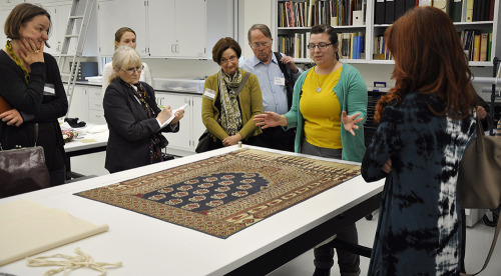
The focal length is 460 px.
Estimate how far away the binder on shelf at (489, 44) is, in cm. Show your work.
Edges: (490, 31), (489, 60)
True span ≈ 27.4 cm
Span in the image = √((490 − 489)² + (60 − 31)²) = 29 px
Depth = focal length × true span / span in the image = 460 × 27.4 / 29 = 434.6 cm
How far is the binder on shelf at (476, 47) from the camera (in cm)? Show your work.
Edges: (477, 34), (476, 61)
True span ≈ 24.8 cm
Span in the image = √((477 − 476)² + (61 − 34)²) = 27 px
Depth = focal length × true span / span in the image = 460 × 24.8 / 27 = 422.5 cm
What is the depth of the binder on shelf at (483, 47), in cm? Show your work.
Edges: (484, 32), (483, 61)
True span ≈ 26.1 cm
Span in the image = √((484 − 483)² + (61 − 32)²) = 29 px
Depth = focal length × true span / span in the image = 460 × 26.1 / 29 = 414.0 cm
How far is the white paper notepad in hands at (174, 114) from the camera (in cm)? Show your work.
Edges: (160, 128), (186, 103)
True span ≈ 21.1 cm
Span in the image = √((186 − 160)² + (128 − 103)²) = 36 px
Depth = focal length × true span / span in the image = 460 × 21.1 / 36 = 269.6 cm
